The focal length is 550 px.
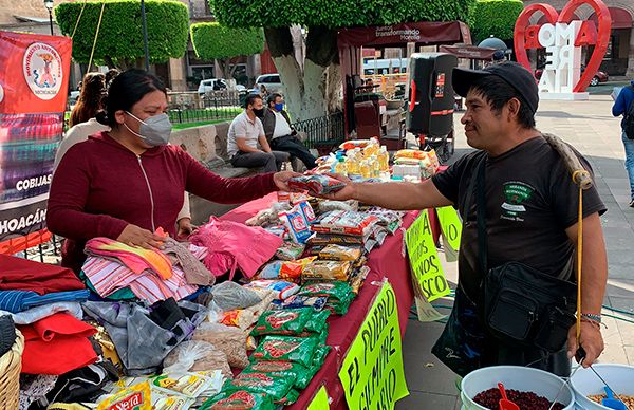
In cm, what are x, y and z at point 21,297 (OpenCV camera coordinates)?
(-92, 29, 171)

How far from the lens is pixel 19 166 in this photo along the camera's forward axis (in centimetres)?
457

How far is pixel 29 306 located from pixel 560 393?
1801 millimetres

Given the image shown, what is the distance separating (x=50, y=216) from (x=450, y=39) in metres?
10.0

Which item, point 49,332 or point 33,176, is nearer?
point 49,332

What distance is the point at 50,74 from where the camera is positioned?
15.5 feet

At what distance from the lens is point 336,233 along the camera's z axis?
3.42 metres

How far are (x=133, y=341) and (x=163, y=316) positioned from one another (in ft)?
0.57

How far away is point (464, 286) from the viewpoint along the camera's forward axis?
2672mm

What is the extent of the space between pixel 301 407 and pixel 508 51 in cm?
2312

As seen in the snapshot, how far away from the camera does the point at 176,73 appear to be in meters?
41.8

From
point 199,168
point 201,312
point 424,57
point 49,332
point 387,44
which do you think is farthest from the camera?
point 387,44

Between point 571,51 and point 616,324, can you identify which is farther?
point 571,51

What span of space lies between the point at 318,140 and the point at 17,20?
23.8m

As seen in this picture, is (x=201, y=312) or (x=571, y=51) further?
(x=571, y=51)

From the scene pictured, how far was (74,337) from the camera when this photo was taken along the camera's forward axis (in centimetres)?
177

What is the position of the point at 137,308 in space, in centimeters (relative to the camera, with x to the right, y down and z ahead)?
(-70, 40, 216)

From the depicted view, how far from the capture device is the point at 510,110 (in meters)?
2.34

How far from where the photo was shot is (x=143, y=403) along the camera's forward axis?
1.77 metres

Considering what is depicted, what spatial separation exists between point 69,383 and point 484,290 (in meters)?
1.72

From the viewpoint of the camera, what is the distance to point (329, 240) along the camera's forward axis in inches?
135

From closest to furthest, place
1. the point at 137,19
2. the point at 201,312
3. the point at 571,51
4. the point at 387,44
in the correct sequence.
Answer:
the point at 201,312
the point at 387,44
the point at 137,19
the point at 571,51

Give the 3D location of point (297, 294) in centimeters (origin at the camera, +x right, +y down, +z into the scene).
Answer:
(-10, 45, 277)
